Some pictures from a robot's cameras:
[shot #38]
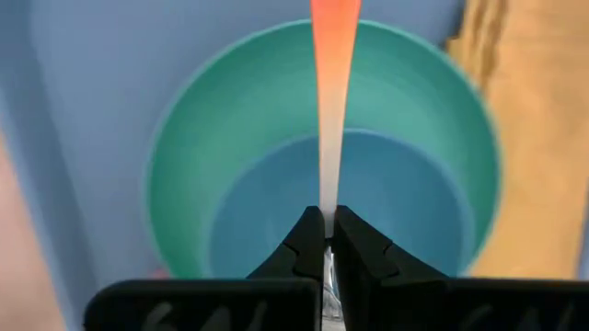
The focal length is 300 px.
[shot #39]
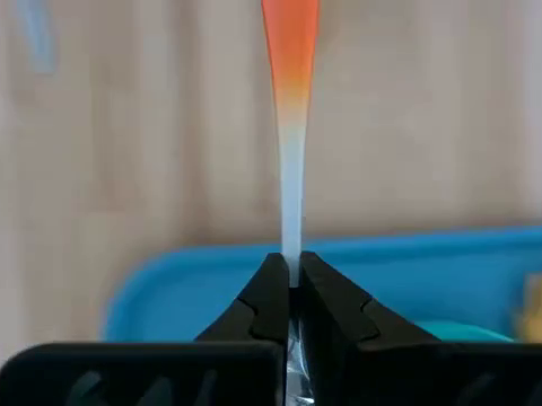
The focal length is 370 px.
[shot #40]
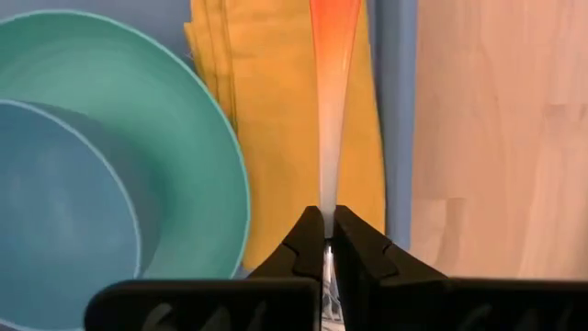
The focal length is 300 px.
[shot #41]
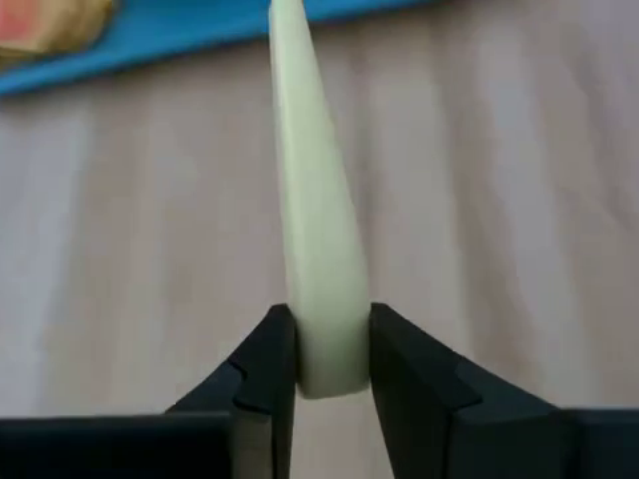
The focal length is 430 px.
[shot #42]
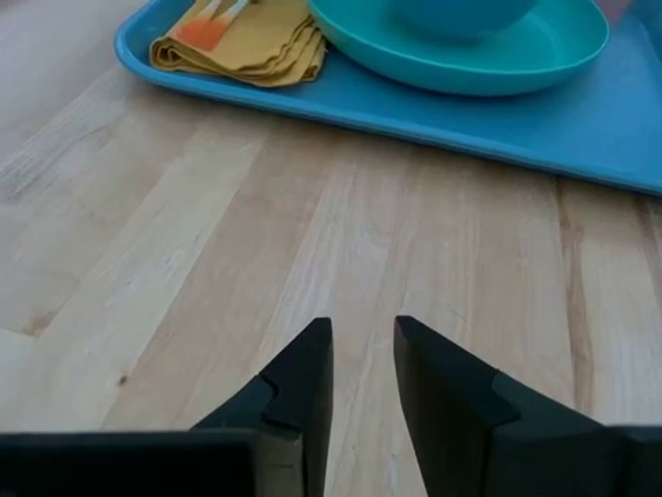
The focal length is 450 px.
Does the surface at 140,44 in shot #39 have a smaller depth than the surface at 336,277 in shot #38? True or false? False
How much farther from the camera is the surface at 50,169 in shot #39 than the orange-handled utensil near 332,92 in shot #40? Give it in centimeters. 16.2cm
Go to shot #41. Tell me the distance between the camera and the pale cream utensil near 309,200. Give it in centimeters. 11.1cm
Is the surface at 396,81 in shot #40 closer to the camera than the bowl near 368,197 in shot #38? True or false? True
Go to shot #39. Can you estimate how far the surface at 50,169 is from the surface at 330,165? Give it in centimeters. 20.4cm
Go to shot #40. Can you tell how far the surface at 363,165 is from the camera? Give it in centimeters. 22.3cm
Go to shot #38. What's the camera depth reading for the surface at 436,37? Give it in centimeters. 21.2cm
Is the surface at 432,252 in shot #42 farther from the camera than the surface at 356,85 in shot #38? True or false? True
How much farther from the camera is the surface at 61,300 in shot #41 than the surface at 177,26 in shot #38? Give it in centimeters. 4.9cm
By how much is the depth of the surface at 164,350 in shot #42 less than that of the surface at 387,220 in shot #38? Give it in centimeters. 4.9cm
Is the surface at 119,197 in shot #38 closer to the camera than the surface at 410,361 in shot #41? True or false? False
